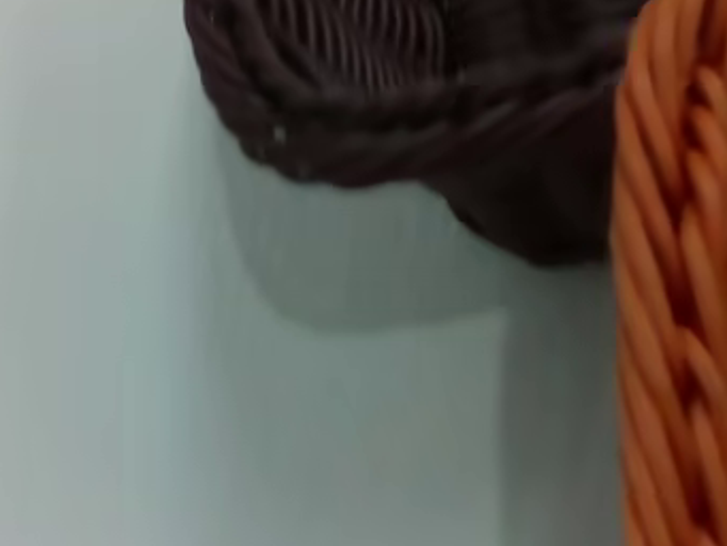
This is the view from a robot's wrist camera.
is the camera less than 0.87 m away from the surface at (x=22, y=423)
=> yes
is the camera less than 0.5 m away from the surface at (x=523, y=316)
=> yes
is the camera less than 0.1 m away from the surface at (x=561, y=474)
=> no
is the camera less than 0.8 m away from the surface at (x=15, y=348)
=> yes
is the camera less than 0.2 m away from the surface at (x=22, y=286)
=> no
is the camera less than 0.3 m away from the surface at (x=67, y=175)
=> no
